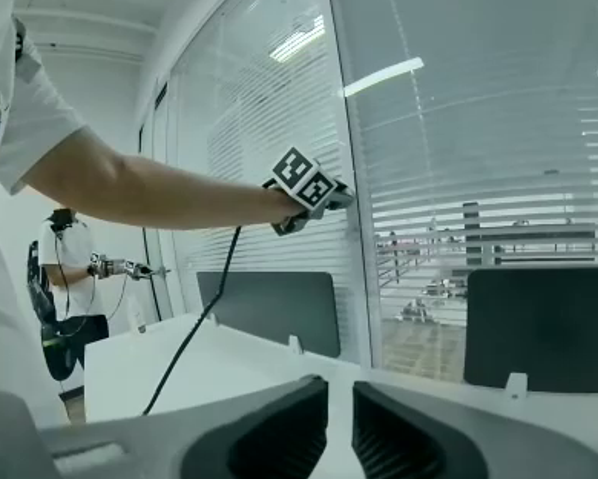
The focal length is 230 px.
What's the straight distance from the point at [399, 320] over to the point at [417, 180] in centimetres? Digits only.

30.0

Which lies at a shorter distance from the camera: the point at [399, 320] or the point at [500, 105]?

point at [500, 105]

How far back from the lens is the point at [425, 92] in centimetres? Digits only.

39.5

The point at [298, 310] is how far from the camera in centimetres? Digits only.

62.3

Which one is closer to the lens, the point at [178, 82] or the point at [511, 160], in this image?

point at [511, 160]

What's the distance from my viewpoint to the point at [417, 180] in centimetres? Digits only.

42.2

